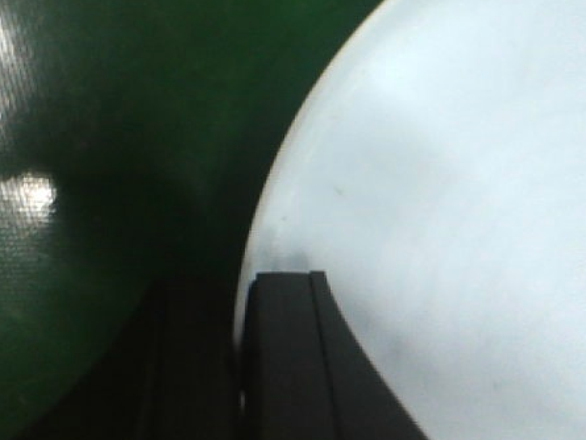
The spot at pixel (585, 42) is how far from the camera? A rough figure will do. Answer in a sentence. That's 16 cm.
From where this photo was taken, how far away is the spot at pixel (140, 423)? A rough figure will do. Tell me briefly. 8 cm, roughly.
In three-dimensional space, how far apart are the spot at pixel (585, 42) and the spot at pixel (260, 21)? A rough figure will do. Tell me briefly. Estimated: 8 cm.
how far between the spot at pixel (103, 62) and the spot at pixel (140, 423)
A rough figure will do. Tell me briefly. Estimated: 8 cm.
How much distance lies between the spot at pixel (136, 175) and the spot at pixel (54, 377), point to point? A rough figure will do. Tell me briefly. Roughly 5 cm.
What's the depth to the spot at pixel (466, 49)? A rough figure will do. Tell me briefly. Approximately 15 cm.
